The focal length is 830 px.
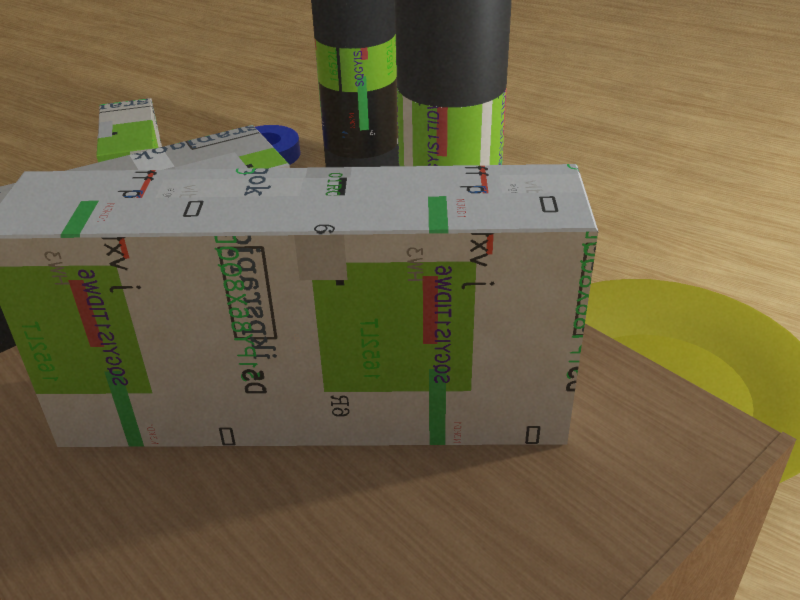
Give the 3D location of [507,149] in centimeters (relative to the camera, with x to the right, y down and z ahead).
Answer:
(11.7, -16.4, 90.5)

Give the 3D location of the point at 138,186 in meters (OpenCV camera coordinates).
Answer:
(-0.084, -0.037, 0.268)

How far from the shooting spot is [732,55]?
3.605ft

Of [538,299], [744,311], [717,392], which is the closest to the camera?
[538,299]

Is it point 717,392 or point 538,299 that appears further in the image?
point 717,392

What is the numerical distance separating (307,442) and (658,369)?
5.55 inches

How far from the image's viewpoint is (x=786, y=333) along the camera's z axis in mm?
617

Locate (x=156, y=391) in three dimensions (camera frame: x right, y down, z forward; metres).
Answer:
(-0.083, 0.031, 0.285)

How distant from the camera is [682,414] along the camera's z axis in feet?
1.02

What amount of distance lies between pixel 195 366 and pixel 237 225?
5.7cm

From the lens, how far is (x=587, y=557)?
26.2 cm

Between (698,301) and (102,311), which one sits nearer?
(102,311)

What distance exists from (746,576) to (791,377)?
0.557 ft

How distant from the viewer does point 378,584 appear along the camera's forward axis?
0.840 ft

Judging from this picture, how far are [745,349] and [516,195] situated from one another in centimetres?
43.4

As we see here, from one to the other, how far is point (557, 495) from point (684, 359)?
0.38m

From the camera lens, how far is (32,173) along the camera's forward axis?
10.89 inches

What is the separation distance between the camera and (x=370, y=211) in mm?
253

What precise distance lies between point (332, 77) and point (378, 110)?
0.05m

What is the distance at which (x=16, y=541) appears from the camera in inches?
10.69

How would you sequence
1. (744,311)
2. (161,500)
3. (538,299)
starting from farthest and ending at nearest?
(744,311) → (161,500) → (538,299)

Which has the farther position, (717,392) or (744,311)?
(744,311)

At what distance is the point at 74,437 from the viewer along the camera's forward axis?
11.80 inches
